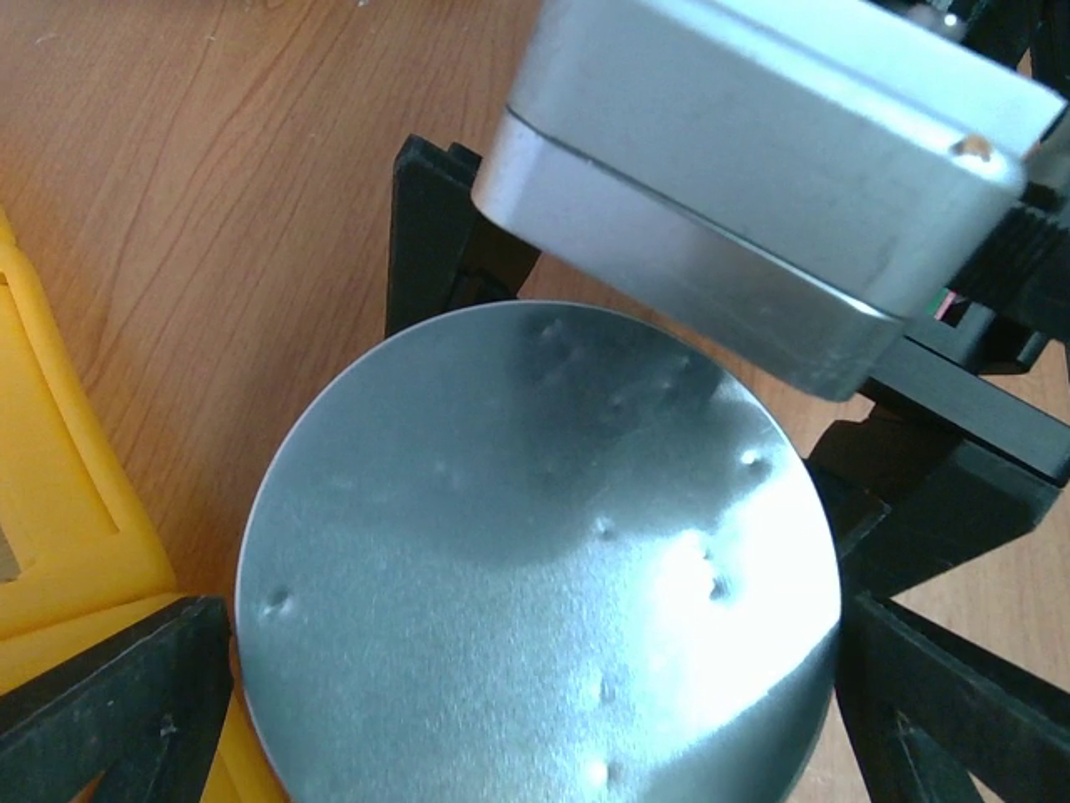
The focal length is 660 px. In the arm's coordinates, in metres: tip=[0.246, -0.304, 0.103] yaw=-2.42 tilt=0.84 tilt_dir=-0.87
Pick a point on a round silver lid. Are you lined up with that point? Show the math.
Round silver lid: pixel (537, 572)
Where the gripper would land if lowered vertically: (533, 640)
Error right in the picture ≈ -0.001 m
Error up in the picture ≈ 0.008 m
Picture right, in the arm's axes = (cos(yaw), sin(yaw)) = (cos(-2.42), sin(-2.42)) = (-0.751, -0.661)
Picture up, in the arm's axes = (-sin(yaw), cos(yaw)) = (0.661, -0.751)
Move = error right × picture right + error up × picture up = -0.001 × (-0.751, -0.661) + 0.008 × (0.661, -0.751) = (0.006, -0.005) m
Goal = tip + move = (0.246, -0.304) + (0.006, -0.005) = (0.252, -0.309) m
Length of the move = √(0.006² + (-0.005)²) = 0.008 m
Lined up (within 0.02 m)? 0.008 < 0.02, so yes
